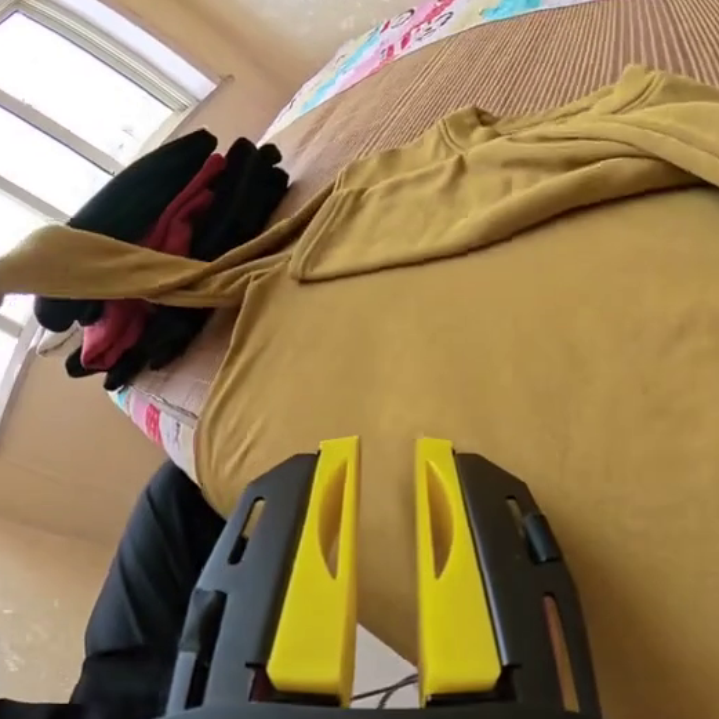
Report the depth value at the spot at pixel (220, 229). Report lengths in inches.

Roughly 24.3 in.

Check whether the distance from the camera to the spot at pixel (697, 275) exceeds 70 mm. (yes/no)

Yes.

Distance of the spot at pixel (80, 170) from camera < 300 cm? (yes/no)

Yes.

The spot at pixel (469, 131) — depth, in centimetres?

The spot at pixel (469, 131) sits about 35.9 cm away.

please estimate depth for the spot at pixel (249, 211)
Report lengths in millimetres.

The camera is 649 mm from the spot at pixel (249, 211).

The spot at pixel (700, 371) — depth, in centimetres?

The spot at pixel (700, 371) sits about 11.7 cm away.

